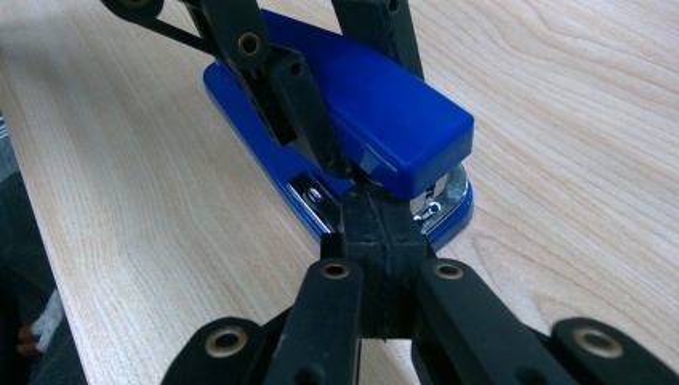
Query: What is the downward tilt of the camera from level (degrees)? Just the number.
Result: 60
